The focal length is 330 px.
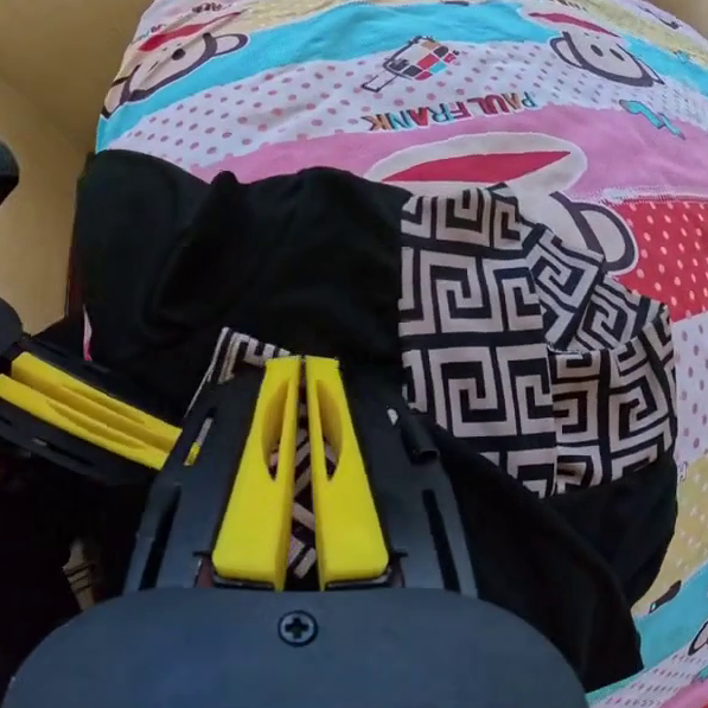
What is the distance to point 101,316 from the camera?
0.19m

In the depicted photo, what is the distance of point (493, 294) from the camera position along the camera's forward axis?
18.2 cm

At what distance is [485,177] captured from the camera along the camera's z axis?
22.5 cm

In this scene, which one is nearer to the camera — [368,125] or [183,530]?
[183,530]

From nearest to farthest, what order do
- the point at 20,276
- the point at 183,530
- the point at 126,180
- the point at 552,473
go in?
1. the point at 183,530
2. the point at 552,473
3. the point at 126,180
4. the point at 20,276

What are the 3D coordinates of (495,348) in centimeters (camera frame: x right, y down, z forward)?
(7.8, -0.4, 17.8)

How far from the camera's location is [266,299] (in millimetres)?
185

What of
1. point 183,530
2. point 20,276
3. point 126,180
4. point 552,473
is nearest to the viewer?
point 183,530

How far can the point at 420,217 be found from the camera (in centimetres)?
18.9

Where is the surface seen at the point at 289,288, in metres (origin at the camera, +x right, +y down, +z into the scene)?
(-0.036, -0.038, 0.186)

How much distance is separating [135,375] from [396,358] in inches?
6.35

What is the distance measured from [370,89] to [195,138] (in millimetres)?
159

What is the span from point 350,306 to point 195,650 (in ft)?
0.56

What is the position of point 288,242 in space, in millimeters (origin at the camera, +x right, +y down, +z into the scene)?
(-37, -67, 188)

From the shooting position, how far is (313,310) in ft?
0.60

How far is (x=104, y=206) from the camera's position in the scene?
207 millimetres

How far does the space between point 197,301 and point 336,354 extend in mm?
89

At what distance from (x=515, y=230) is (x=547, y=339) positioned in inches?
2.71

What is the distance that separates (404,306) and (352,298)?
1.16 inches

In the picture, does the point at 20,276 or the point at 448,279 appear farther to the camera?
the point at 20,276

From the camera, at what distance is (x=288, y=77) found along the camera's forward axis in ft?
0.80

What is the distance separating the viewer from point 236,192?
0.19 m

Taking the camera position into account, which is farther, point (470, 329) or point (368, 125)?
point (368, 125)
